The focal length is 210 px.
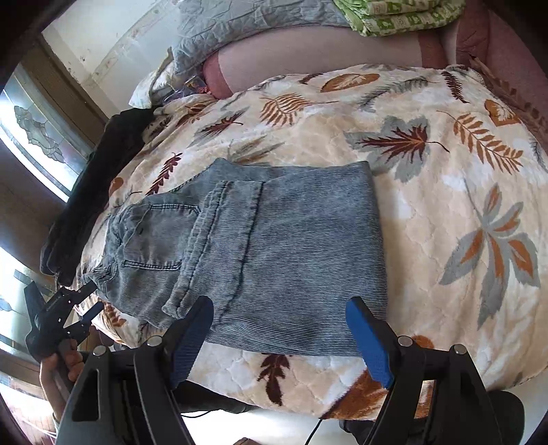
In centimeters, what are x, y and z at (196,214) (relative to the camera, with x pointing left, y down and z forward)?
(10.6, -3.5, 26.2)

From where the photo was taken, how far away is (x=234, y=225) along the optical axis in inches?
8.61

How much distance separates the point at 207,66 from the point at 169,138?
1.037 ft

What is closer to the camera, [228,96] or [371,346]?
[371,346]

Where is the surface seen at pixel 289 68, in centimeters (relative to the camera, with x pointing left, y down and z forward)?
(-3.4, -50.2, 46.0)

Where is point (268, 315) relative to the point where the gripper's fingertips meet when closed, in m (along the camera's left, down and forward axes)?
(0.008, 0.023, 0.029)

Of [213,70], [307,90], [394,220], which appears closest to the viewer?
[394,220]

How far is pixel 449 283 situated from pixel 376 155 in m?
0.172

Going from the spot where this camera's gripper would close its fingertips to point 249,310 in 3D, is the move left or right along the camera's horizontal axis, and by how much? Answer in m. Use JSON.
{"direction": "left", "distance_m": 0.024}

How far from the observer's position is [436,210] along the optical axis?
164mm

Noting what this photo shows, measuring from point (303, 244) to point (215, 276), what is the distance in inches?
3.55

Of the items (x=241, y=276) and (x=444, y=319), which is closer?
(x=444, y=319)

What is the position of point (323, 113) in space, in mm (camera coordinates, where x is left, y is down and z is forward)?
(-68, -188, 265)

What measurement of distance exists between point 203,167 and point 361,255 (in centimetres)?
30.6

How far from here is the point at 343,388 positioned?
131mm

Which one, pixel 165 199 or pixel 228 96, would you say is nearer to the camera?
pixel 165 199

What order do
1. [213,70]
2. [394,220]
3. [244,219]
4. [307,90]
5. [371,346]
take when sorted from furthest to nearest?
[213,70], [307,90], [244,219], [394,220], [371,346]

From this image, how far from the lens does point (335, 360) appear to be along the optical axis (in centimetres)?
14.4

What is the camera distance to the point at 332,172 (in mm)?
210

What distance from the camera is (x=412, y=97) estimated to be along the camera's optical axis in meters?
0.257

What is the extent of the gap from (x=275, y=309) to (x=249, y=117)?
38.9cm

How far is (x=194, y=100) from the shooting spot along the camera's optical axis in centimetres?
56.3

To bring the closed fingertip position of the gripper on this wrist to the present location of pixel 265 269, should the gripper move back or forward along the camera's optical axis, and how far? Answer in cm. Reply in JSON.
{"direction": "forward", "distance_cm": 5.5}

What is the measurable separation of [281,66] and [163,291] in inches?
25.07

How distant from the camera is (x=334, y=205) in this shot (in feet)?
0.636

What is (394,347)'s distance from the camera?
0.216 feet

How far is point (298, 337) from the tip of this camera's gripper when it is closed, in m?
0.041
